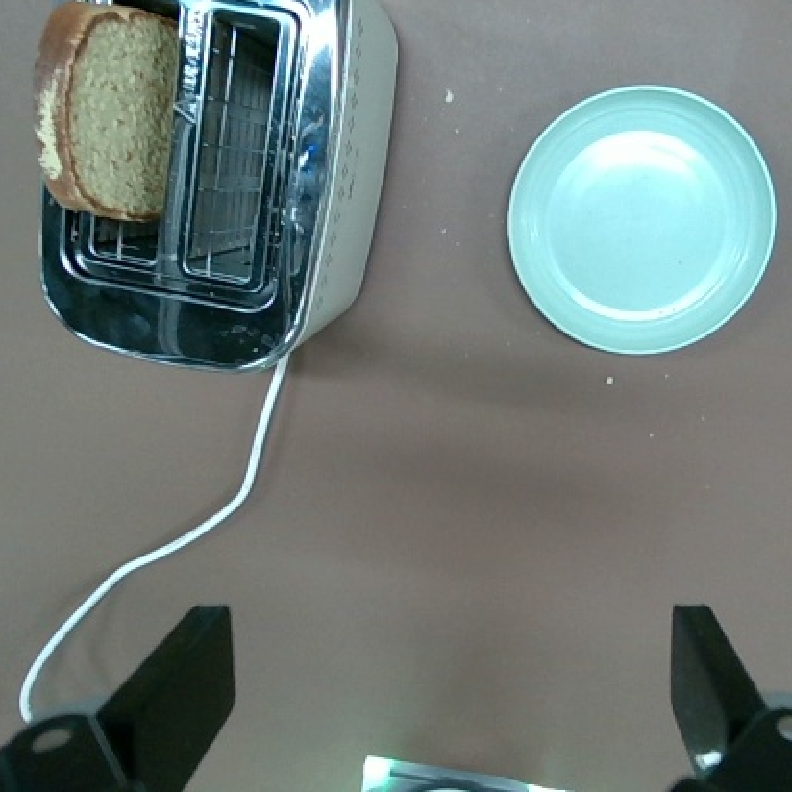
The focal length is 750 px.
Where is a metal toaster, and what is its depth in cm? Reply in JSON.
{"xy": [250, 262], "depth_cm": 43.9}
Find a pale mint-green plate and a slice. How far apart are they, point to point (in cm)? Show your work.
Pale mint-green plate: at (643, 216), depth ≈ 57.4 cm
Slice: at (108, 60), depth ≈ 36.1 cm
Offset in the image plane ≈ 30.4 cm
Depth offset = 57.4 - 36.1 = 21.3 cm
Total distance = sqrt(offset in the image plane^2 + depth offset^2) = sqrt(30.4^2 + 21.3^2) = 37.1 cm
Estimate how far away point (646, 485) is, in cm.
62.6
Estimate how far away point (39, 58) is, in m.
0.34
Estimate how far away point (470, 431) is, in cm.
61.9
